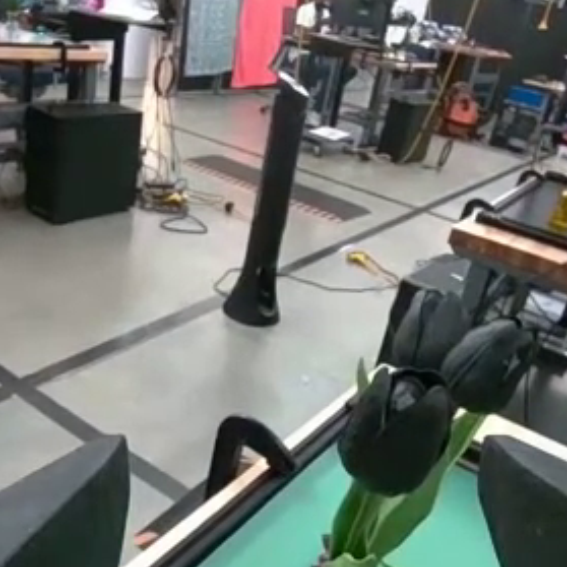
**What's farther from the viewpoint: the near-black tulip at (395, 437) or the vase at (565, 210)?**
The vase.

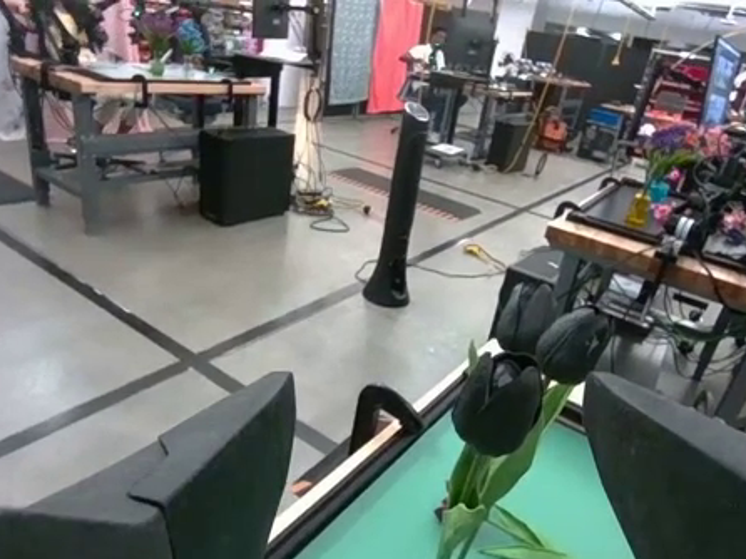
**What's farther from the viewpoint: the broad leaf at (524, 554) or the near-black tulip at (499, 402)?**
The broad leaf.

